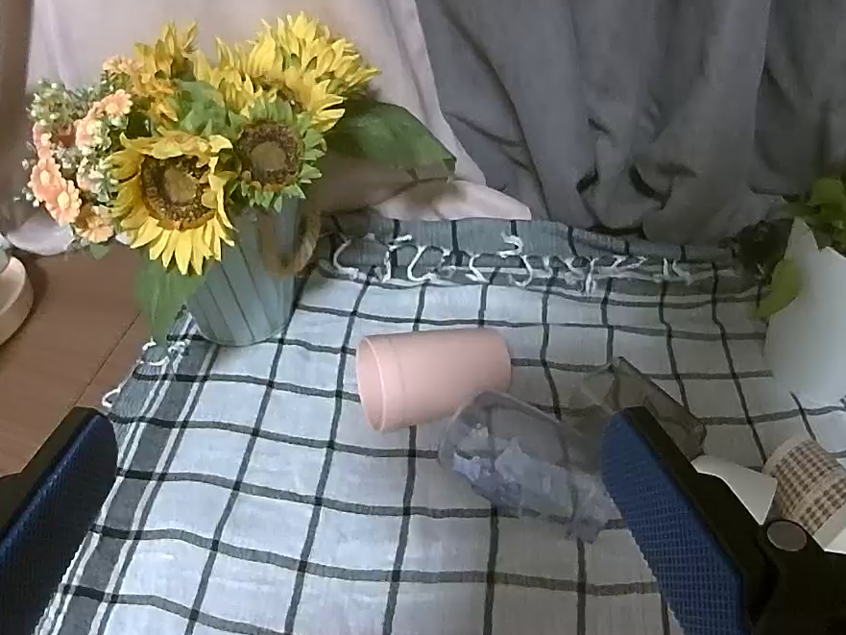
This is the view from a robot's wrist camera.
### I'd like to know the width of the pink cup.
6.4 centimeters.

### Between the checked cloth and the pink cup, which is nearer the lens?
The checked cloth.

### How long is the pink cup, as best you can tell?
11.9 centimeters.

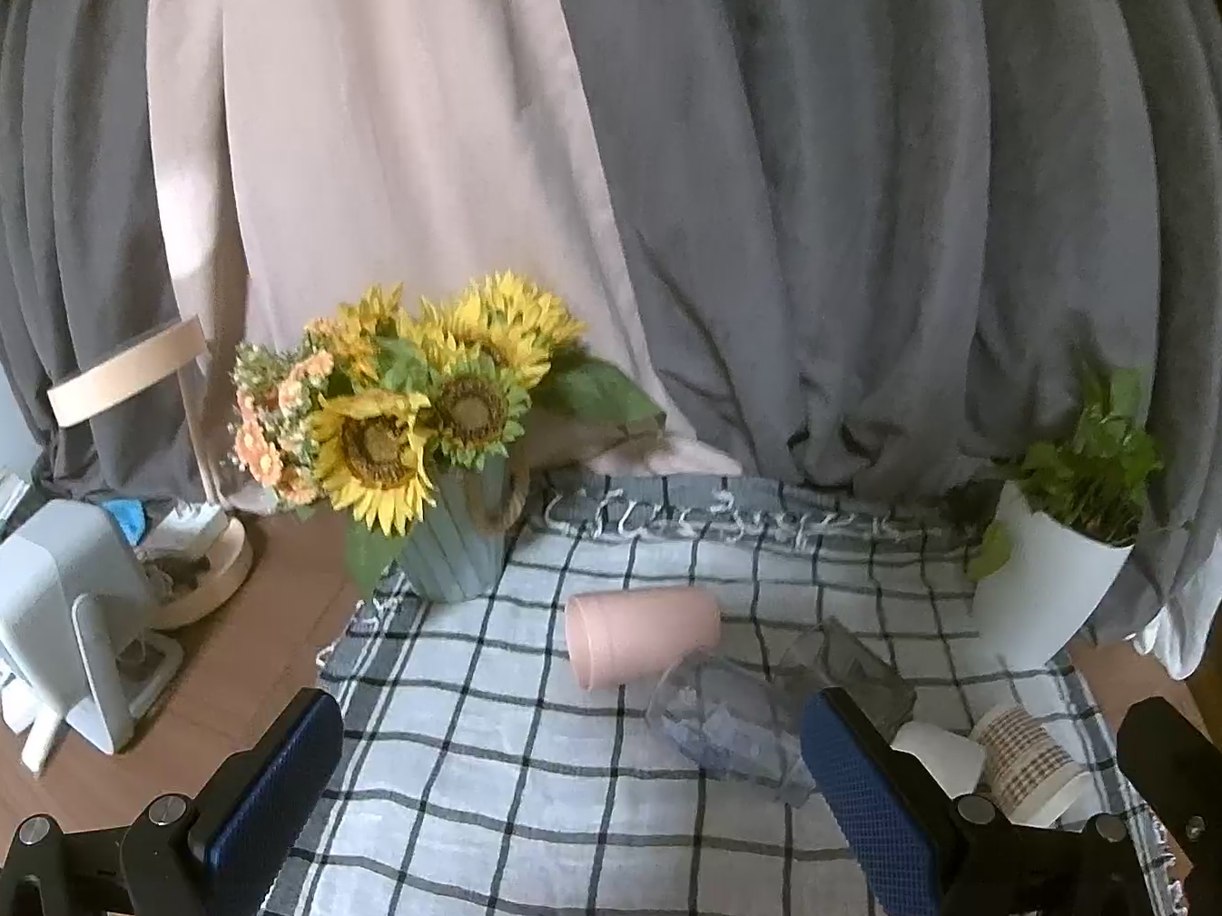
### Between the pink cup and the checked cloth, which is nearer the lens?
The checked cloth.

